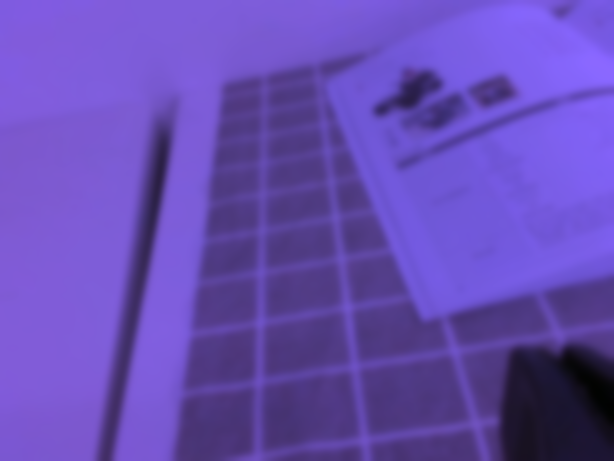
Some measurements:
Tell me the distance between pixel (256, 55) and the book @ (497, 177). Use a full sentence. A straight line from pixel (256, 55) to the book @ (497, 177) would be 10.9 in long.
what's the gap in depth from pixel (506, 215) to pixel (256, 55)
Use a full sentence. The front-to-back separation from pixel (506, 215) back to pixel (256, 55) is 8.2 in.
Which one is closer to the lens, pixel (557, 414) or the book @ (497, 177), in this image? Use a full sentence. In the comparison between pixel (557, 414) and the book @ (497, 177), the closer to the camera is pixel (557, 414).
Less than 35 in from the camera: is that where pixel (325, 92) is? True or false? True.
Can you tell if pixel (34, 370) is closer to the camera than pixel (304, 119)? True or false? True.
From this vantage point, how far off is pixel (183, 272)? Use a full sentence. The camera is separated from pixel (183, 272) by 15.5 in.
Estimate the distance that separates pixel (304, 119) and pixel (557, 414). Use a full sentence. The direct distance between pixel (304, 119) and pixel (557, 414) works out to 17.3 in.
